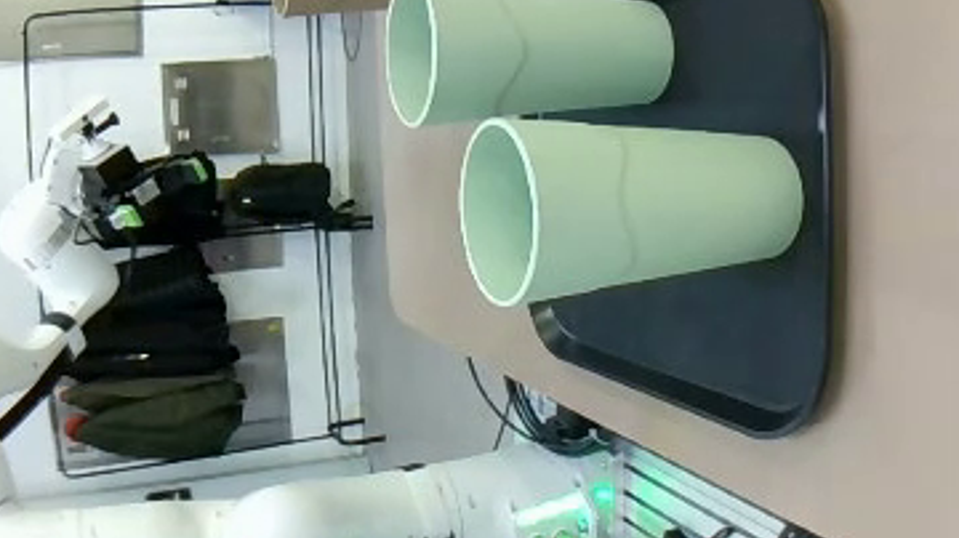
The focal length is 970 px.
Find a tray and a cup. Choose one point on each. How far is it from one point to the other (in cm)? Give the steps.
Tray: pixel (725, 342), depth ~ 55.4 cm
Cup: pixel (574, 209), depth ~ 41.0 cm
Offset across the image ~ 11.7 cm
Depth offset = 55.4 - 41.0 = 14.4 cm
Straight-line distance = sqrt(offset across the image**2 + depth offset**2) = sqrt(11.7**2 + 14.4**2) = 18.6 cm
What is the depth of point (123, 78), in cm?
384.9
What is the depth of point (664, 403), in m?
0.62
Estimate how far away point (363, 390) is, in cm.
426.8
